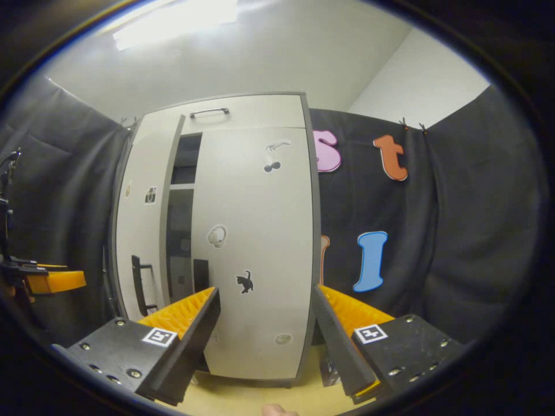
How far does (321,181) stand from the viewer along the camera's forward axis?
79.9 centimetres

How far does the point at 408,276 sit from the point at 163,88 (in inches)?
105.44

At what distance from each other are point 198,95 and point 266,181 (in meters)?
1.98

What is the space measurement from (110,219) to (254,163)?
709 millimetres

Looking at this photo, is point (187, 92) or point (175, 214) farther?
point (187, 92)

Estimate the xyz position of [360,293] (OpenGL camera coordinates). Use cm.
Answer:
(42.1, -47.7, -76.8)

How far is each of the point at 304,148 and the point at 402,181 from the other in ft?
2.20

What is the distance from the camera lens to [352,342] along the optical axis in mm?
65

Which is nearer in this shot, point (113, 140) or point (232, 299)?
point (232, 299)

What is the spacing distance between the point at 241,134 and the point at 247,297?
16.43 inches

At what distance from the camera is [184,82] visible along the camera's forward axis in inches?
51.18

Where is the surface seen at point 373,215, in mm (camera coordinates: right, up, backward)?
(447, -35, -779)

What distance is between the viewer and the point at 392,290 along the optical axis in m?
0.75

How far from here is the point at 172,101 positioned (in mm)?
1552

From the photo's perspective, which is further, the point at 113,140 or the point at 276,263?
the point at 113,140

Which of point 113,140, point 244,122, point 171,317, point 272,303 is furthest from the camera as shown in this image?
point 113,140

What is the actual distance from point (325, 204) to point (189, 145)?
1.963ft

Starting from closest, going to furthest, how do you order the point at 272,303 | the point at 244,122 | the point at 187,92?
the point at 272,303 → the point at 244,122 → the point at 187,92

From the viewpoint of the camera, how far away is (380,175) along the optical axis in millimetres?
782

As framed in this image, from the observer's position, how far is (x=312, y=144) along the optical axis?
411 mm

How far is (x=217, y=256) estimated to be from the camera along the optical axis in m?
0.35

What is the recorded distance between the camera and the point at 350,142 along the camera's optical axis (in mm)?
806

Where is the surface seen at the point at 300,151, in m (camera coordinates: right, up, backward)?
(0.053, 0.145, -0.402)
